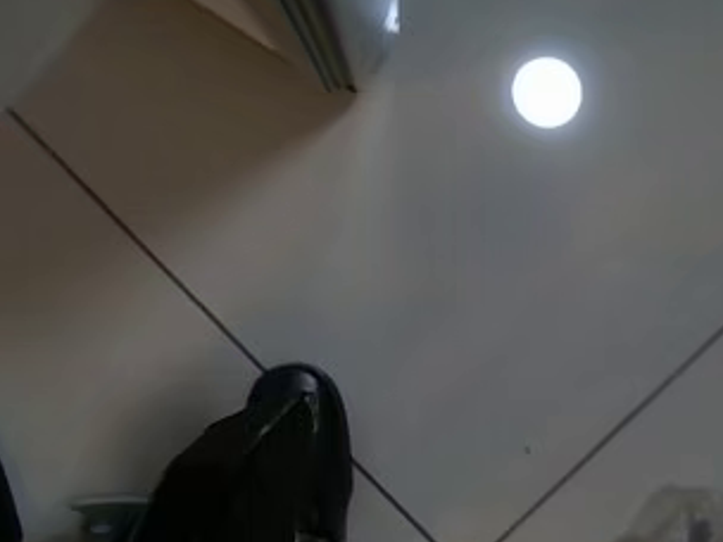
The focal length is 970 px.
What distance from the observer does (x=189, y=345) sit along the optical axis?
0.67 m

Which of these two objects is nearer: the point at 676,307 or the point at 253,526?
the point at 253,526

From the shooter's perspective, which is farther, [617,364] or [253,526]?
[617,364]

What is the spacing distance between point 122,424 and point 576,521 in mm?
321

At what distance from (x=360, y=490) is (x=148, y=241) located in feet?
0.74

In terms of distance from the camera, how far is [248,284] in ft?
2.19

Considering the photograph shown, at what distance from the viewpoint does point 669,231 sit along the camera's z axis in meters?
0.65

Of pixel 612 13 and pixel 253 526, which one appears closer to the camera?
pixel 253 526

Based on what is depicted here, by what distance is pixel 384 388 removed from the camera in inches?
26.20

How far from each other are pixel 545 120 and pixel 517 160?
0.121ft

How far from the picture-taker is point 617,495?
0.66 metres

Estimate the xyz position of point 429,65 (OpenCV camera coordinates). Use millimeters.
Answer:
(48, -146, 667)

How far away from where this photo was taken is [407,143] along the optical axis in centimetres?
66.5

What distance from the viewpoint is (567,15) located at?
661 millimetres

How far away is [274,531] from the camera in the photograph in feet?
0.34

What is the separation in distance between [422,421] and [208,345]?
0.15m

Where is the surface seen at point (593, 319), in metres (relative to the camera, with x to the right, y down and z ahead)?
(0.163, 0.034, 0.653)

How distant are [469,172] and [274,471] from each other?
1.878ft

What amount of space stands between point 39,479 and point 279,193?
24.8cm

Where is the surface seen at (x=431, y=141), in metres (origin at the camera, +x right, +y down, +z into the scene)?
(0.049, -0.092, 0.664)

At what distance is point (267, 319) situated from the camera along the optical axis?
666mm
